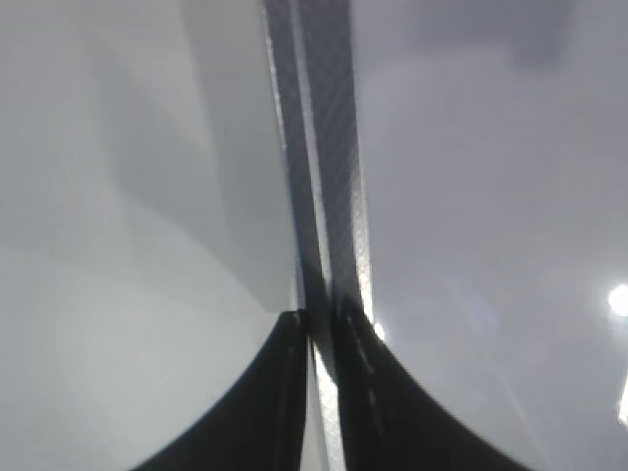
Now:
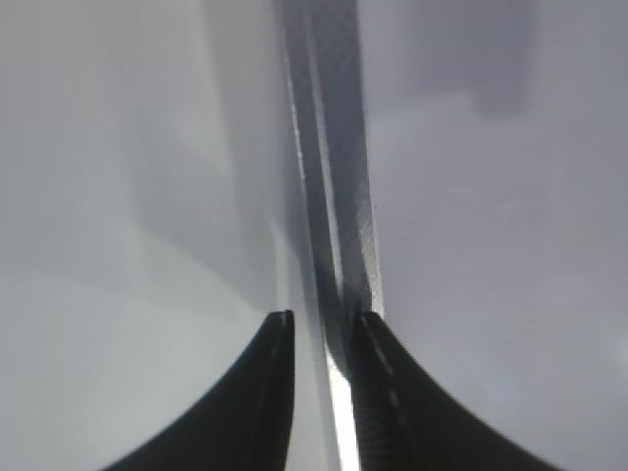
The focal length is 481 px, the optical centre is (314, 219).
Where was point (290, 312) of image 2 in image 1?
on the gripper
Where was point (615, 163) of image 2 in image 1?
out of view
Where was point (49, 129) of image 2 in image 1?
out of view
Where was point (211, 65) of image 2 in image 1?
out of view
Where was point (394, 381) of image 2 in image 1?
on the gripper
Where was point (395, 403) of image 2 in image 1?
on the gripper
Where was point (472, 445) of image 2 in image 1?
on the gripper
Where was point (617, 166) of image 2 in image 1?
out of view
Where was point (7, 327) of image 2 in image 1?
out of view
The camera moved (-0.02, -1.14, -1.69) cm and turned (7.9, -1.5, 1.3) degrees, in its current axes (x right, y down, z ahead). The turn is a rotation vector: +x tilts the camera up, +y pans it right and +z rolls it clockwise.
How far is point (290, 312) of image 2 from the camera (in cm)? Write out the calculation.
In image 1: it moves with the camera, so can't triangulate
Estimated depth ≈ 11.8 cm
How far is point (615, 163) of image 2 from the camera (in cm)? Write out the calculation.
In image 1: out of view, so can't triangulate
Estimated depth ≈ 11.8 cm
